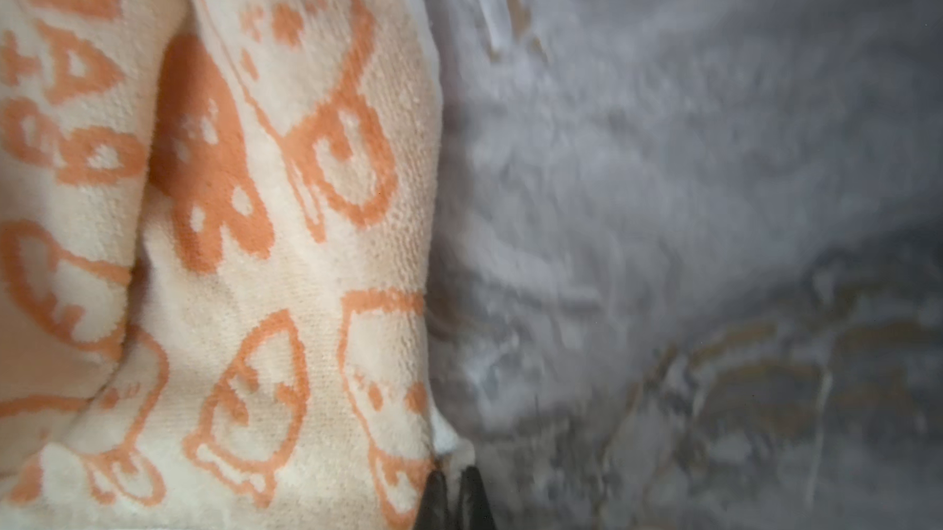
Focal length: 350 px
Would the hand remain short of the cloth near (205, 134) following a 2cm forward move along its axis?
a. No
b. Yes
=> b. Yes
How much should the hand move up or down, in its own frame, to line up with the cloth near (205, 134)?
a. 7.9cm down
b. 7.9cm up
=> b. 7.9cm up
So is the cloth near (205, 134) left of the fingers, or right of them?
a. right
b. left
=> b. left
